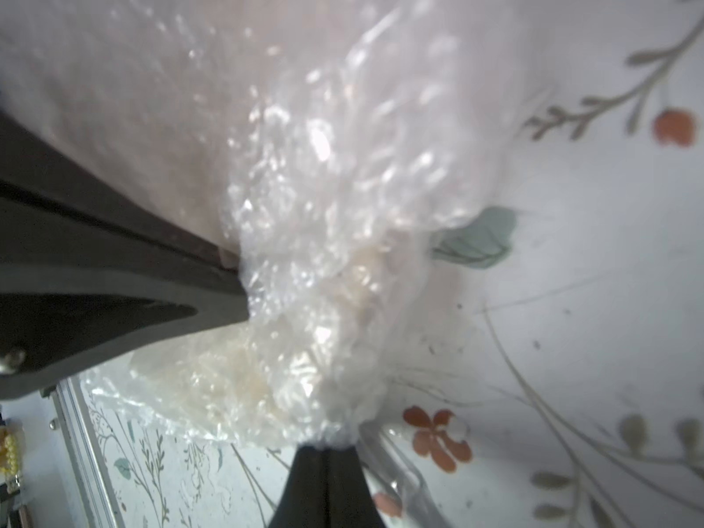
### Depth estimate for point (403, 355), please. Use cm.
8.5

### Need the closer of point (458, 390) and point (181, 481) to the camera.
point (458, 390)

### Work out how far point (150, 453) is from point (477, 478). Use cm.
20.2

